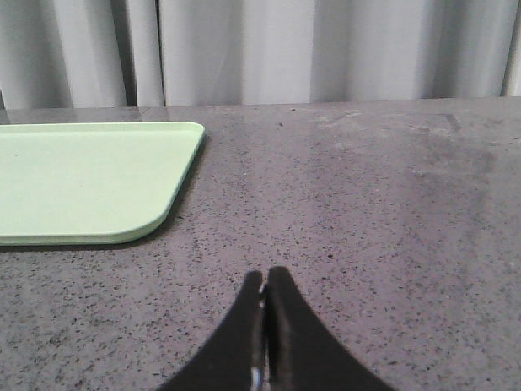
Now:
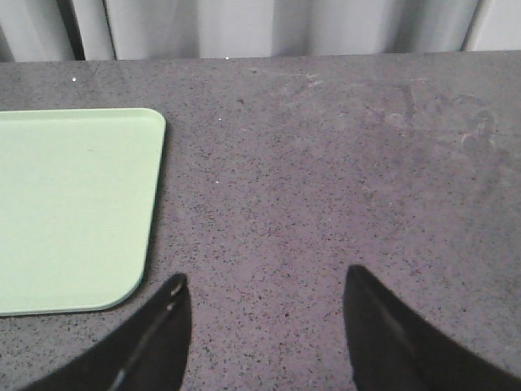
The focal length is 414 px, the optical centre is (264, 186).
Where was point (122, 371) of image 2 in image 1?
on the gripper
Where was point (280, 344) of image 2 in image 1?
[322, 279]
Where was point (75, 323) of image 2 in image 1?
[81, 257]
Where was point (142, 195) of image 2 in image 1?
[174, 173]
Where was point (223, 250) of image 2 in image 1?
[256, 209]
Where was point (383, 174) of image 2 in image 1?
[434, 162]
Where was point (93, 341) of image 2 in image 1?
[98, 270]
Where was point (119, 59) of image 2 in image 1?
[168, 106]
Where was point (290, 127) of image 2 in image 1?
[329, 137]
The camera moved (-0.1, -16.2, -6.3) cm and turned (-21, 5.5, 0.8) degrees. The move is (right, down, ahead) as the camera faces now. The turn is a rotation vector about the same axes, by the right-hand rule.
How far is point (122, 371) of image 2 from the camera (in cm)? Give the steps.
Match in image 1: it moves with the camera, so can't triangulate
Depth ≈ 6.9 cm
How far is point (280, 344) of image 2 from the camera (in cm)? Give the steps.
Match in image 1: (322, 279)
Lens distortion: small
Corrected for the turn = (322, 279) rotated by (21, -5.5, -0.8) degrees = (281, 125)
Disparity in y = 125 - 344 = -219 px
Pixels from centre = 125 - 186 = -61 px
Depth = (focal length × move down - pixels from centre × move ahead) / disparity = (414 × (-16.2) - (-61) × (-6.3)) / (-219) = (-6706.8 - 384.3) / (-219) = -7091.1 / (-219) = 32.4 cm
